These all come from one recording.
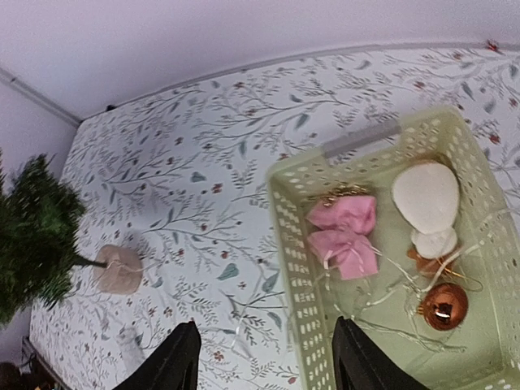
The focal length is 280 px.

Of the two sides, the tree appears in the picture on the left.
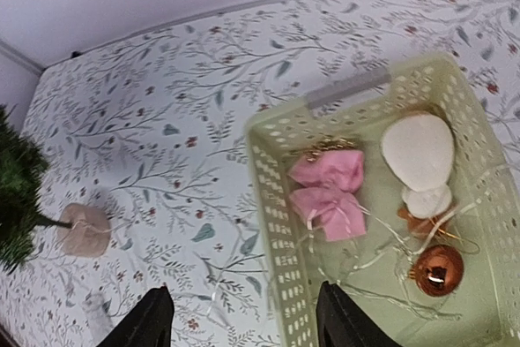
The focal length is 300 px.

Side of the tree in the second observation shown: left.
